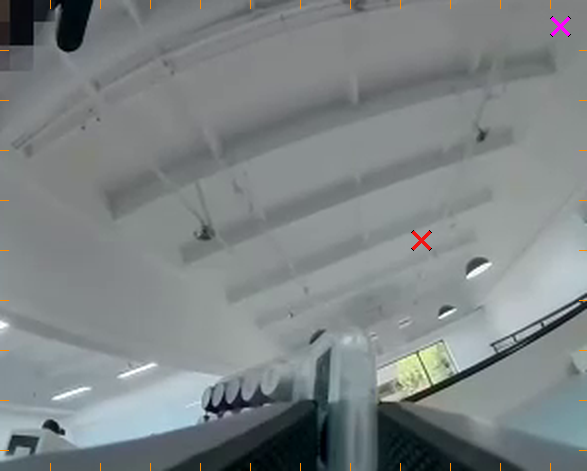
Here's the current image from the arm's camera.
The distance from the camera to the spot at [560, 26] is 2.2 m.
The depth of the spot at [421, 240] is 5.4 m.
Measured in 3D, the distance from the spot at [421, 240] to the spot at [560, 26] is 4.1 m.
